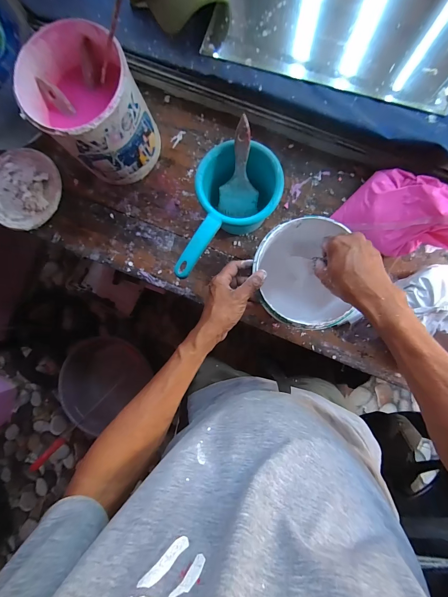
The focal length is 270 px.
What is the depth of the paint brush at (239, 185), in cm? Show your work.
Edges: (245, 114), (237, 218)
Physical size across the line of sight ≈ 19.0 cm
Apparent size = √((245 - 237)² + (218 - 114)²) = 104 px
Depth = focal length × physical size / apparent size = 270 × 19.0 / 104 = 49.3 cm
